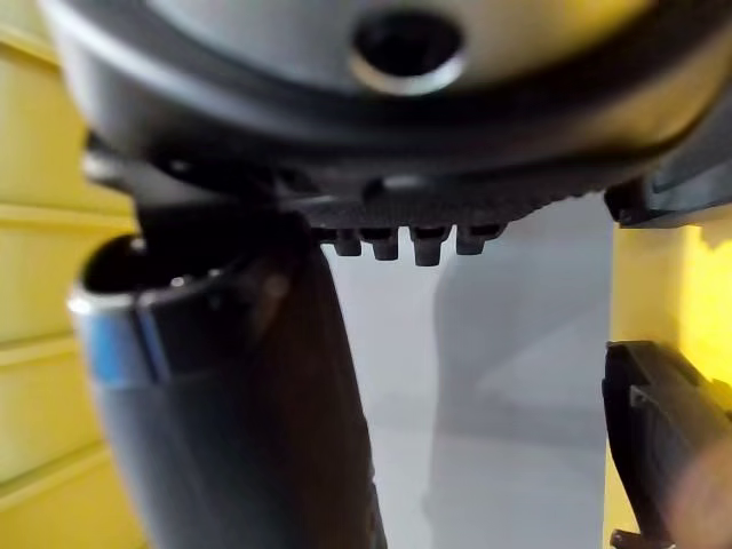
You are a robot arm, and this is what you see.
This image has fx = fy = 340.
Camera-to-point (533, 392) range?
Around 18.8 centimeters.
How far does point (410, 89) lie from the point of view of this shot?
Its depth is about 4.9 centimeters.
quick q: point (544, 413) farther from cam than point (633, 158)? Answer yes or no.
Yes.
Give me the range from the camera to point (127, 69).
4.3 centimeters from the camera.
